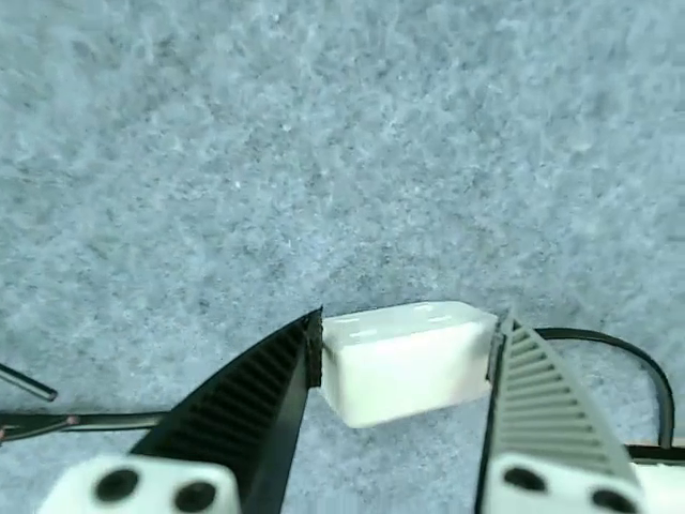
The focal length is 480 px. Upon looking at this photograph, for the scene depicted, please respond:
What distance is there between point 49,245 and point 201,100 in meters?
0.055

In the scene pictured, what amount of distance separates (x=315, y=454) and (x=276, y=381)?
0.305 ft

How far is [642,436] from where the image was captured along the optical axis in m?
0.200

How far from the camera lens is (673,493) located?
20.2 cm

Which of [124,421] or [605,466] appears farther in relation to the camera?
[124,421]

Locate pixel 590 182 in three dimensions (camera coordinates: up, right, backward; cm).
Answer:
(2.0, 6.4, -12.6)

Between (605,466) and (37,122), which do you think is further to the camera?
(37,122)

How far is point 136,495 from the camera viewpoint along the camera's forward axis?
0.232ft

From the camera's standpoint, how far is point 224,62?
0.331 feet

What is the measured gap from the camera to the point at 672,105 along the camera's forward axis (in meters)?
0.116

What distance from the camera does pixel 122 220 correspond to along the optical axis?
119 mm

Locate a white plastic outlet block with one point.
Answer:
(407, 364)

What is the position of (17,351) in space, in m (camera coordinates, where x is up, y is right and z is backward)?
(-0.027, -0.093, -0.140)

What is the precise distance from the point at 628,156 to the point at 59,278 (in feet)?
0.491

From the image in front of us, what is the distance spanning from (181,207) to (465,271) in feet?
0.260

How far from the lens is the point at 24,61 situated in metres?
0.098

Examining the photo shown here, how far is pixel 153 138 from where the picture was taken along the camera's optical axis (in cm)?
10.8

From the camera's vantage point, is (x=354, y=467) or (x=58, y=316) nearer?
(x=58, y=316)
